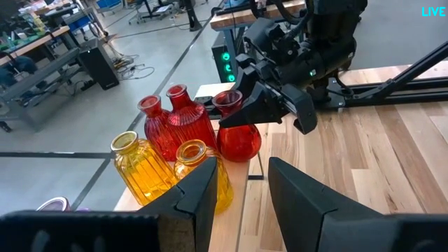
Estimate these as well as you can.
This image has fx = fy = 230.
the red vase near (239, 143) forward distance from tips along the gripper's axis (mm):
204
